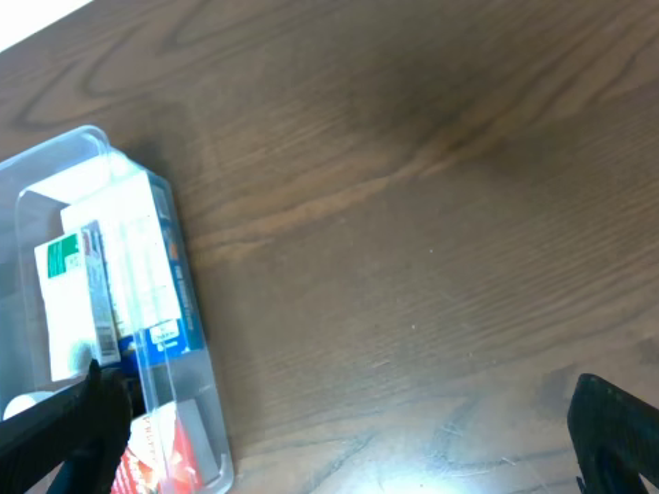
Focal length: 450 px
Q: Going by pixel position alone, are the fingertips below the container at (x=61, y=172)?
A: yes
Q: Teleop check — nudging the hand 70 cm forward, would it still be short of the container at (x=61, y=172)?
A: no
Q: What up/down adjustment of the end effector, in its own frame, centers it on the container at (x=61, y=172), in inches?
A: 1.2 down
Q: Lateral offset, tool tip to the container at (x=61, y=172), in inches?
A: 9.9 left
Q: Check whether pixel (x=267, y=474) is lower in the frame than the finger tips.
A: yes
